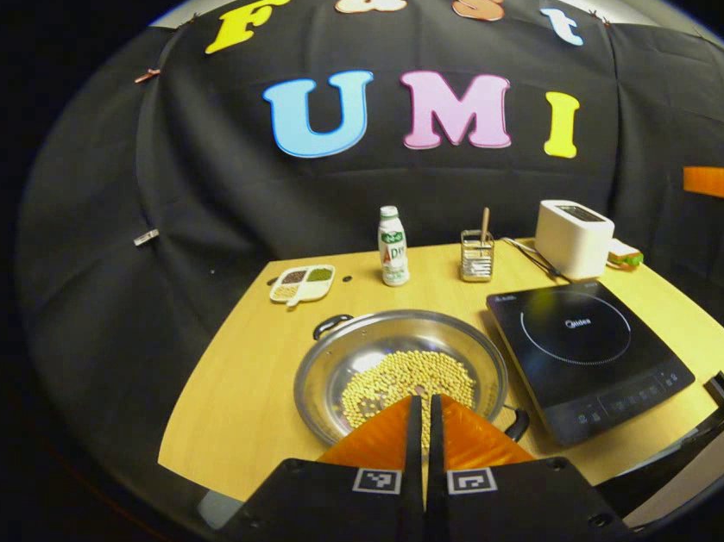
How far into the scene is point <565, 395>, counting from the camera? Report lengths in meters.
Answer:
0.243 m.
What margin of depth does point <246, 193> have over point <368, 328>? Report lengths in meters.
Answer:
0.392 m.
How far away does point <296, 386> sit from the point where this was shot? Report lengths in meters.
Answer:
0.329 m.
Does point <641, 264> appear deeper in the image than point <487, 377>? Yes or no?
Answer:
Yes.
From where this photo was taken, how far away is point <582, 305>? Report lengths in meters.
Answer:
0.375 m.
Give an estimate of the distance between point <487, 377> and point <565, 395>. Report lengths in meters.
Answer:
0.114 m.
